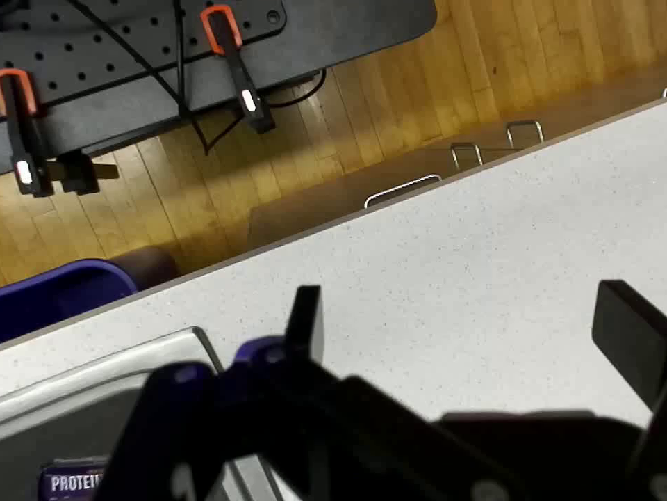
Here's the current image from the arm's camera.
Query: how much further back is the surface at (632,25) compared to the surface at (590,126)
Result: by 83.2 cm
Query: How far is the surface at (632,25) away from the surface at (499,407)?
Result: About 129.9 cm apart.
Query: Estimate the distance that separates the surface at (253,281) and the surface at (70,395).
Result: Approximately 20.1 cm.
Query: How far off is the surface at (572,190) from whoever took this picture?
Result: 53.4 cm from the camera.
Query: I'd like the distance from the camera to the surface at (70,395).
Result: 49.7 cm.
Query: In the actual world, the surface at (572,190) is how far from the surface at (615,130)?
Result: It's about 7.7 cm.
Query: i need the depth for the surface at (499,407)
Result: Roughly 57.0 cm from the viewpoint.
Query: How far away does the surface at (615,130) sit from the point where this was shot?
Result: The surface at (615,130) sits about 52.6 cm away.
